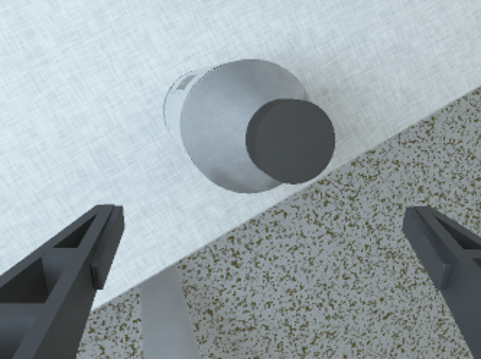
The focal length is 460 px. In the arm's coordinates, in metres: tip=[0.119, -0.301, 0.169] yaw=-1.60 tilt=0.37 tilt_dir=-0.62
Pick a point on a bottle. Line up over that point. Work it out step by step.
Bottle: pixel (270, 136)
Where the gripper would land: (210, 164)
Error right in the picture ≈ 0.012 m
Error up in the picture ≈ 0.017 m
Picture right, in the arm's axes = (cos(yaw), sin(yaw)) = (cos(-1.60), sin(-1.60)) = (-0.029, -1.000)
Picture up, in the arm's axes = (-sin(yaw), cos(yaw)) = (1.000, -0.029)
Move = error right · picture right + error up · picture up = 0.012 · (-0.029, -1.000) + 0.017 · (1.000, -0.029) = (0.017, -0.012) m
New position = tip + move = (0.119, -0.301) + (0.017, -0.012) = (0.136, -0.313) m
Distance to move = √(0.017² + (-0.012)²) = 0.021 m
Already lined up (within 0.02 m)? 0.021 ≥ 0.02, so no
